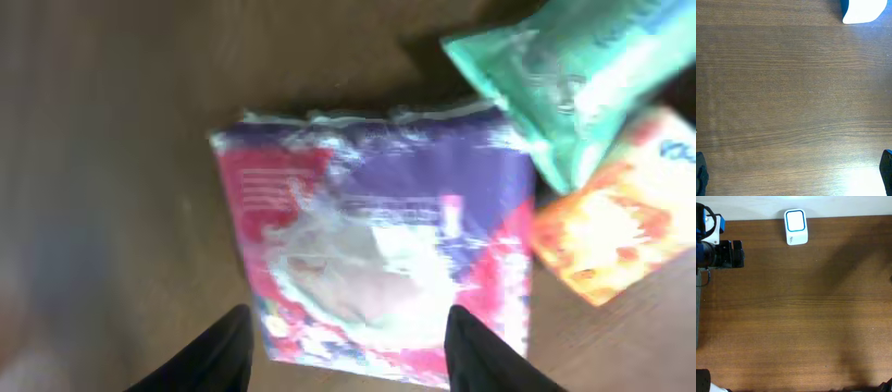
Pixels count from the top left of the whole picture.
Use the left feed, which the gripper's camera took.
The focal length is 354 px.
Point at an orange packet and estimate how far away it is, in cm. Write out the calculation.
Location: (609, 227)
Edges: (596, 172), (675, 255)
Size in pixels = sqrt((675 - 596)^2 + (255 - 172)^2) = 115 px
Physical size ≈ 4.4 cm
Depth = focal length * physical size / size in pixels = 354 * 4.4 / 115 = 13.5 cm
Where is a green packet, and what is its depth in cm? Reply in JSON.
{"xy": [576, 75], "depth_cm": 11.7}
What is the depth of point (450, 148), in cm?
12.6
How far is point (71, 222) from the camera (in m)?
0.281
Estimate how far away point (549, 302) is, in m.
0.187
